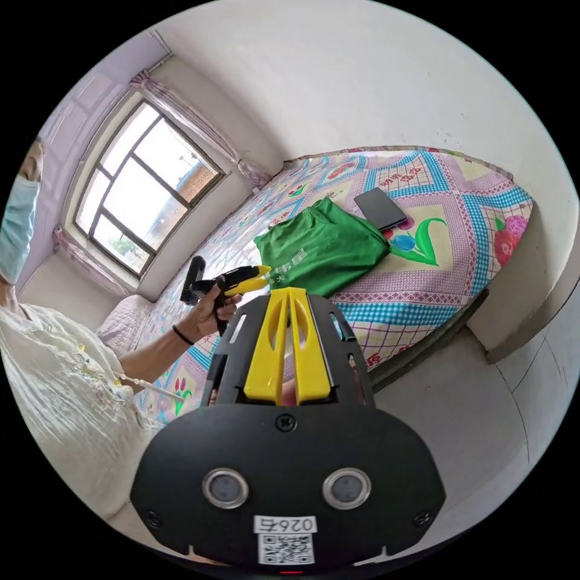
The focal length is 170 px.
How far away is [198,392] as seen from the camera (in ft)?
1.804

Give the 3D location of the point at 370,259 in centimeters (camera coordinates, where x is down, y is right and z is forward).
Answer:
(-8.9, 19.4, 38.8)

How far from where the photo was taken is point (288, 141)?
1247 millimetres

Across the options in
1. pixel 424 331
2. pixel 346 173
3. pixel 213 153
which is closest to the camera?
pixel 424 331

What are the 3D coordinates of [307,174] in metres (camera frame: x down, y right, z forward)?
(-0.868, 0.117, 1.044)

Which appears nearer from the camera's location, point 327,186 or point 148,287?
point 327,186

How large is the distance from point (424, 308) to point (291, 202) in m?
0.842

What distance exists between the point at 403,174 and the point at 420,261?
0.412m

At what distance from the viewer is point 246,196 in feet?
6.477

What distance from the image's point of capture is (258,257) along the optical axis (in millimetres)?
741

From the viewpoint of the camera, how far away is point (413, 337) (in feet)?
1.070

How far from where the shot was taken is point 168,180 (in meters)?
1.656

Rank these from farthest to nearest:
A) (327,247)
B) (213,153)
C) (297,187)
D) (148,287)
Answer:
1. (148,287)
2. (213,153)
3. (297,187)
4. (327,247)

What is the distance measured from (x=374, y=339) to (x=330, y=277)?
191mm

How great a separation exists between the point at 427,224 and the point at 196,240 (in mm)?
2558

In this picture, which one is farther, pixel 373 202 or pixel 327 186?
pixel 327 186

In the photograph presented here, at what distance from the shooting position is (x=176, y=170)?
161.5 cm

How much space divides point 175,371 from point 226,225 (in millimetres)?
1507

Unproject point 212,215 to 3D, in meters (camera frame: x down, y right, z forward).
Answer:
(-1.074, -1.044, 2.010)

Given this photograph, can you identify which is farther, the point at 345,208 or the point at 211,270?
the point at 211,270

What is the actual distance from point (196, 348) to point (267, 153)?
2.226 m

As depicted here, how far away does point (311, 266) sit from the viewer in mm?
464

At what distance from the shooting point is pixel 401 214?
15.05 inches
